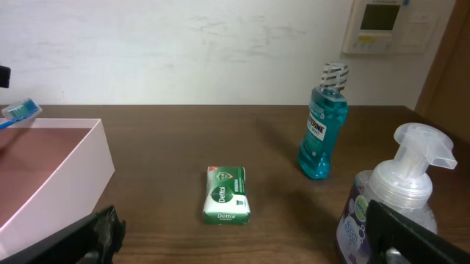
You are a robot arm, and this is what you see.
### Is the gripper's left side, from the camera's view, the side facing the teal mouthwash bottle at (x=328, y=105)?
No

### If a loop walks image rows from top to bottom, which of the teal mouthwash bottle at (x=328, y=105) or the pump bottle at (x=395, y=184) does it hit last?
The pump bottle

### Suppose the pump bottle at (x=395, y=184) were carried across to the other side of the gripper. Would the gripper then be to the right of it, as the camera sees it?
Yes

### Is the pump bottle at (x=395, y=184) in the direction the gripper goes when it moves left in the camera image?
No

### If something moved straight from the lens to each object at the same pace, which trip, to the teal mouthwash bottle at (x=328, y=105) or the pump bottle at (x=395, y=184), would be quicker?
The pump bottle

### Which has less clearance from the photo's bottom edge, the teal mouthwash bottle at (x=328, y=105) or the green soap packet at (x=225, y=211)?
The green soap packet

